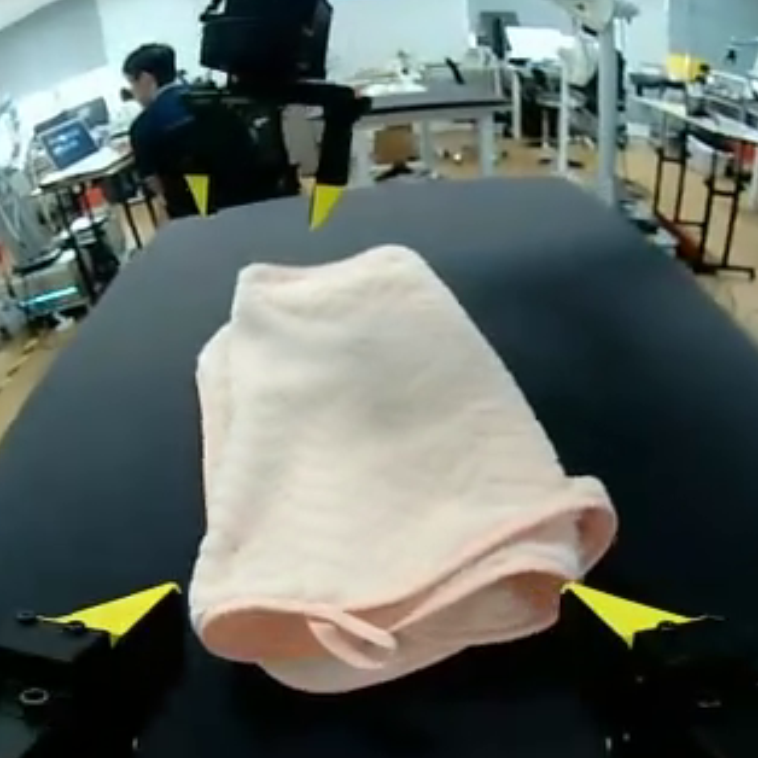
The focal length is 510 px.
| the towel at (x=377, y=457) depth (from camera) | 26 cm |
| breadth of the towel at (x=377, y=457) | 18 cm |
